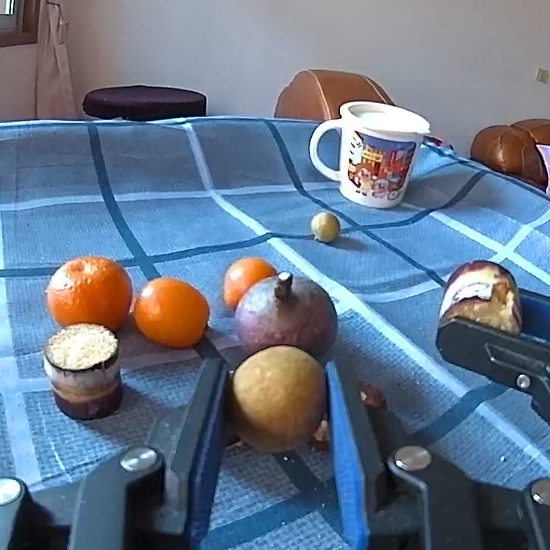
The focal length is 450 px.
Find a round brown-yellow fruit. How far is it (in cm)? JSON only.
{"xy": [279, 387], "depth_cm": 10.6}
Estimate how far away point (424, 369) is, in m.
0.241
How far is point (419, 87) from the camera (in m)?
2.426
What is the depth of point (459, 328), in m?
0.153
